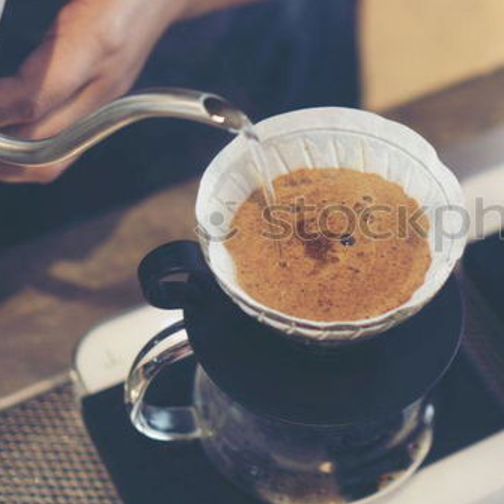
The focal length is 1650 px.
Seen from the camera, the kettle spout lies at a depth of 71cm.
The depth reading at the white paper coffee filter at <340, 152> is 73cm.
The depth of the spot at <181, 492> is 77cm.
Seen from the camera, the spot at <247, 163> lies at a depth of 71cm.
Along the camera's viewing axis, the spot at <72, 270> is 87cm out.
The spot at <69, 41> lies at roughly 83cm from the camera.
